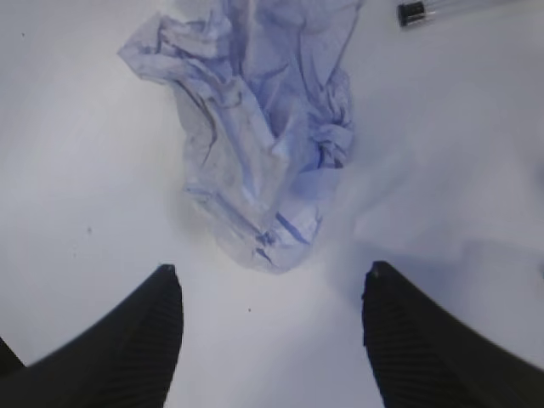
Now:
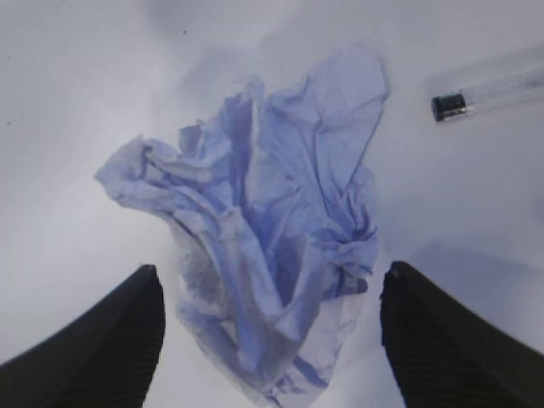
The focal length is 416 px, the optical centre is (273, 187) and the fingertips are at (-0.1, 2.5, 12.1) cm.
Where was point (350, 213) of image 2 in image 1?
[329, 106]
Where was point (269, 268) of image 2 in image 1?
[265, 118]
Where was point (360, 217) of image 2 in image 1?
[338, 109]
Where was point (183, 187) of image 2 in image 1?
[193, 59]
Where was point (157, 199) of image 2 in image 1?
[171, 69]
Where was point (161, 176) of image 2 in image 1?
[174, 52]
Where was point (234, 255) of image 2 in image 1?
[235, 117]
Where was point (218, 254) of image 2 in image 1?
[222, 118]
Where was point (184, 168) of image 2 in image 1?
[194, 40]
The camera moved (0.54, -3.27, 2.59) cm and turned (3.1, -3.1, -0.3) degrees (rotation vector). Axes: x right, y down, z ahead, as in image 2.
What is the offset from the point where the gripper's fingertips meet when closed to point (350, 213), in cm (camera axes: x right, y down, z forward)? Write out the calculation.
Match in image 1: (329, 106)
Lens distortion: small
With the camera's turn undone = (329, 106) rotated by (-3.1, 3.1, 0.3) degrees = (352, 129)
Disparity in y = 129 − 213 = -84 px
Pixels from centre = 129 − 187 = -58 px
Depth = (focal length × move down − pixels from centre × move ahead) ÷ disparity = (416 × (-3.27) − (-58) × 2.59) ÷ (-84) = (-1360.32 − (-150.22)) ÷ (-84) = -1210.1 ÷ (-84) = 14.4 cm
Right of the camera = (x − centre x) × depth ÷ focal length = (350 − 273) × 14.4 ÷ 416 = 2.7 cm
Down from the camera = (y − centre y) × depth ÷ focal length = (213 − 187) × 14.4 ÷ 416 = 0.9 cm
From the fingertips = (right, down, depth) − fingertips = (2.7, 0.9, 14.4) − (-0.1, 2.5, 12.1) = (2.8, -1.6, 2.3) cm
Between the fingers? no
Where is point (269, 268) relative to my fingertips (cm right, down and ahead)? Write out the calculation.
Match in image 1: (265, 118)
Lens distortion: small
With the camera's turn undone = (265, 118) rotated by (-3.1, 3.1, 0.3) degrees = (288, 141)
Disparity in y = 141 − 268 = -127 px
Pixels from centre = 141 − 187 = -46 px
Depth = (focal length × move down − pixels from centre × move ahead) ÷ disparity = (416 × (-3.27) − (-46) × 2.59) ÷ (-127) = (-1360.32 − (-119.14)) ÷ (-127) = -1241.18 ÷ (-127) = 9.8 cm
Right of the camera = (x − centre x) × depth ÷ focal length = (269 − 273) × 9.8 ÷ 416 = -0.1 cm
Down from the camera = (y − centre y) × depth ÷ focal length = (268 − 187) × 9.8 ÷ 416 = 1.9 cm
From the fingertips = (right, down, depth) − fingertips = (-0.1, 1.9, 9.8) − (-0.1, 2.5, 12.1) = (0.0, -0.6, -2.3) cm
Between the fingers? maybe
